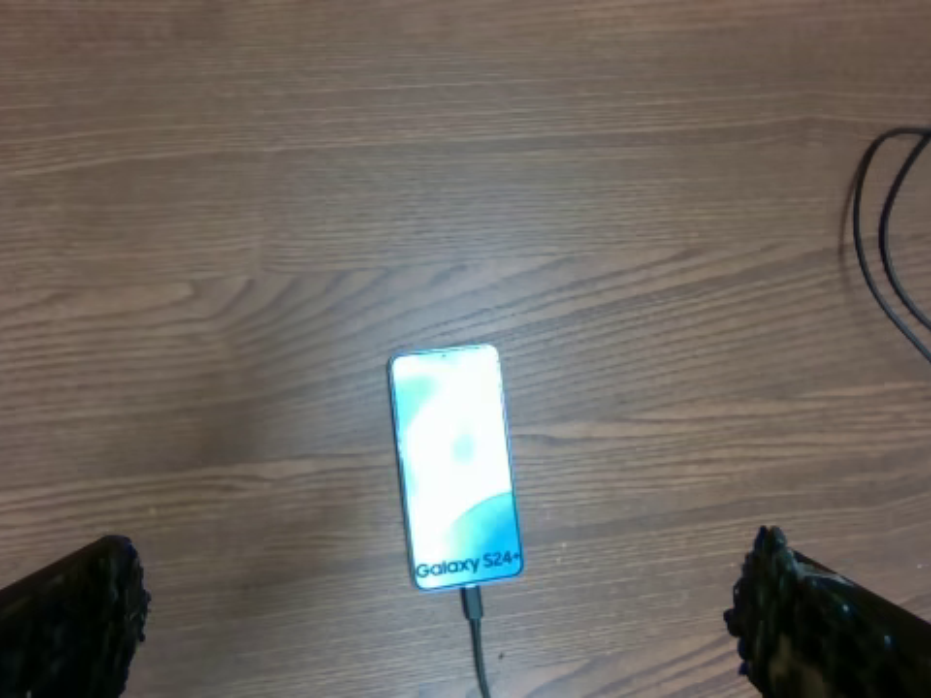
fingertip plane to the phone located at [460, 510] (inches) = 10
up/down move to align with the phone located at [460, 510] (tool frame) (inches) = down by 8
